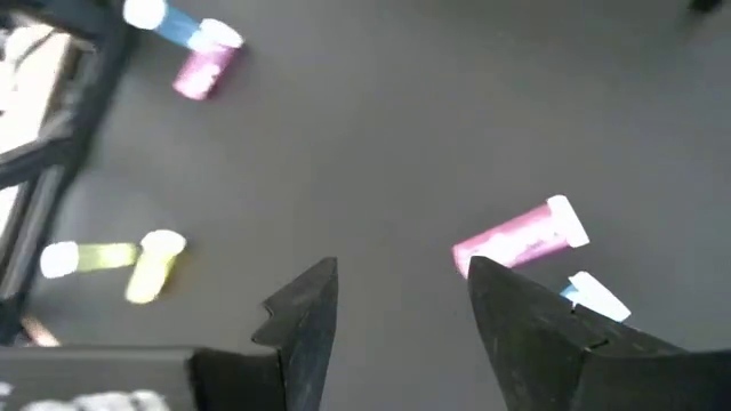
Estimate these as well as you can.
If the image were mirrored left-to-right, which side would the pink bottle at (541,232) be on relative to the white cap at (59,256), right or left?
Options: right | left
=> left
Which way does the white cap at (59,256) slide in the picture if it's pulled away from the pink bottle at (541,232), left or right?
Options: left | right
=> left
